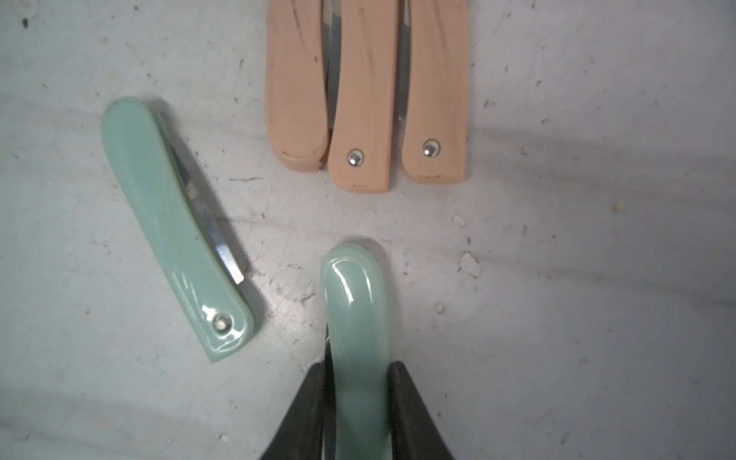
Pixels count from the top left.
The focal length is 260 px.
| longest extent of the mint-green knife @ (187, 243) | 0.09 m. |
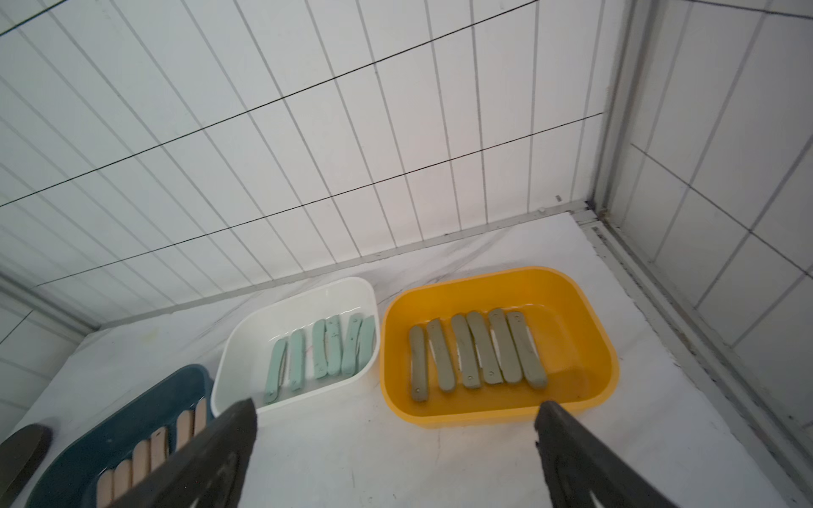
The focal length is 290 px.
| longest extent of the yellow box | 0.24 m. |
